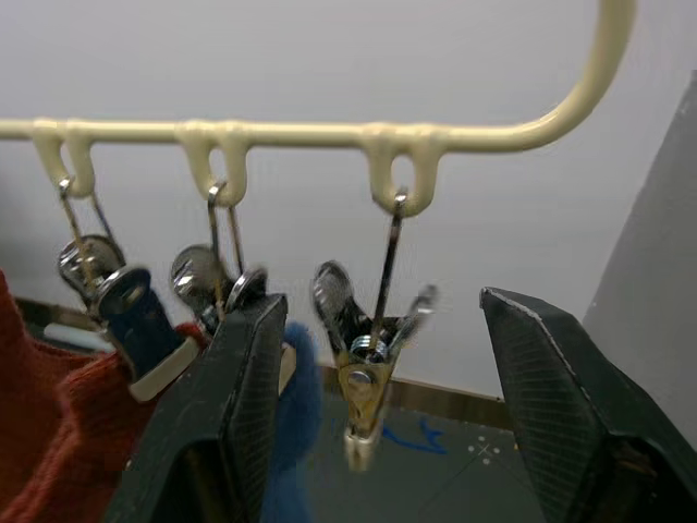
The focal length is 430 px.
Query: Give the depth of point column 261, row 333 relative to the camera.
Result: 8 centimeters or so.
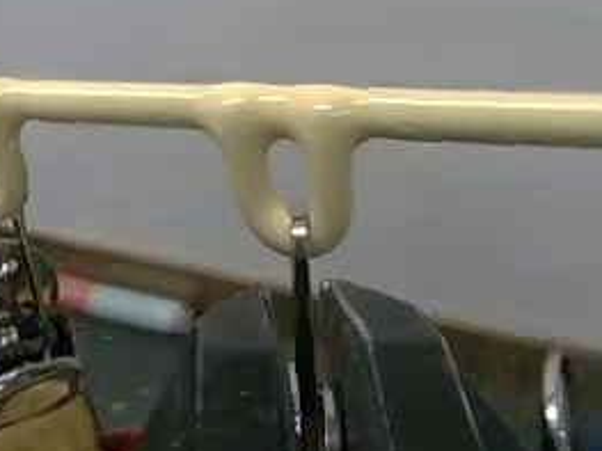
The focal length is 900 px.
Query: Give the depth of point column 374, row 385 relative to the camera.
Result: 8 centimeters or so.
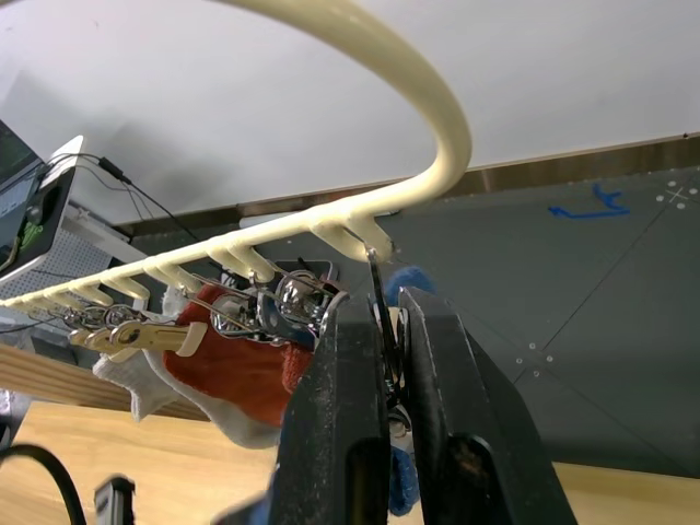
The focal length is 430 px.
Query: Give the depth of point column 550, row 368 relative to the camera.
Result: 88 centimeters or so.
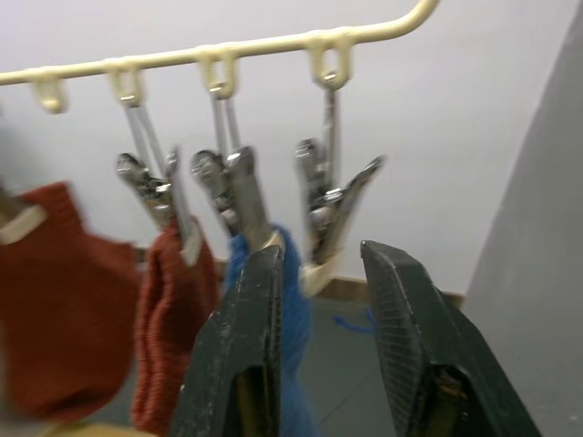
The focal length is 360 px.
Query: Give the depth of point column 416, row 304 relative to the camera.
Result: 7 centimeters or so.
